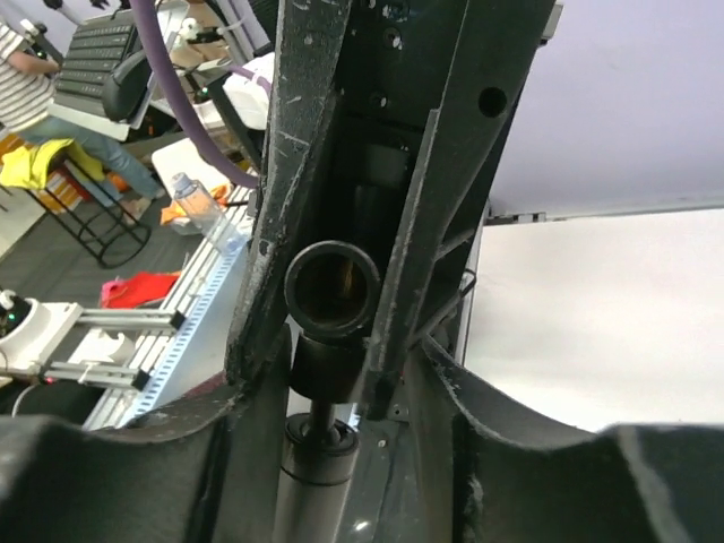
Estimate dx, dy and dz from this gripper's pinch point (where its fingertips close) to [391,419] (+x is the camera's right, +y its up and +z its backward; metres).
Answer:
(0.040, -0.152, -0.380)

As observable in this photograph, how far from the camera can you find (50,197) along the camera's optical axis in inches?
119.77

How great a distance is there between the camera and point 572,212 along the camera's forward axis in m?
0.703

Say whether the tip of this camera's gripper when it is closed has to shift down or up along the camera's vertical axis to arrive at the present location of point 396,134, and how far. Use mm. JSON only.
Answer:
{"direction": "up", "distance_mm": 62}

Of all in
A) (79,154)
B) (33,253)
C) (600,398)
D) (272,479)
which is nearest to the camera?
(272,479)

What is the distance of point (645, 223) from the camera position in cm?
59.3

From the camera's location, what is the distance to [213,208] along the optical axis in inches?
32.45

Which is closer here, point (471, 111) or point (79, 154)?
point (471, 111)

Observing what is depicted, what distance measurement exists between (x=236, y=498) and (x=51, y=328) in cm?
96.0

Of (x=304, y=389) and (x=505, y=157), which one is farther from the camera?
(x=505, y=157)

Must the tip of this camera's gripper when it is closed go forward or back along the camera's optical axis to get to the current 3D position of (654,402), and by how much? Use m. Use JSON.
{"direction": "forward", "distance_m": 0.299}

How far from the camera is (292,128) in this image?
0.105 meters

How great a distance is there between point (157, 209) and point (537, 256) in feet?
9.617

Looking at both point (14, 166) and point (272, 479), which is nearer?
point (272, 479)

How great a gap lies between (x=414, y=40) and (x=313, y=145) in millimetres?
49

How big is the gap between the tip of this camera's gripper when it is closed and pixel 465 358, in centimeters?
43.9

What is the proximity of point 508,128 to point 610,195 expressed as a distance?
655 millimetres

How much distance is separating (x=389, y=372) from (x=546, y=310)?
1.742ft

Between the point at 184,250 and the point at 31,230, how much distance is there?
6.555ft

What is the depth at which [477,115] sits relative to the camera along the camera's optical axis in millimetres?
109

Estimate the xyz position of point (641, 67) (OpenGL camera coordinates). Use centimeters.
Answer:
(34.1, 25.3, -53.3)

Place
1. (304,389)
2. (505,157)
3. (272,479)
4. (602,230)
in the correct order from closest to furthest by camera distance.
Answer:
(272,479) → (304,389) → (602,230) → (505,157)

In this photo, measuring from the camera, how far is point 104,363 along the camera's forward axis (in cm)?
77.6

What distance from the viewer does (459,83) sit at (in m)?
0.110

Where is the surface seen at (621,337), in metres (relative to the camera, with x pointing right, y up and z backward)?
(0.298, -0.071, -0.503)

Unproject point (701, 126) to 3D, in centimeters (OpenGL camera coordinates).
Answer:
(43.9, 19.3, -56.6)

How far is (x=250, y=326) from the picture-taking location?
8.6cm
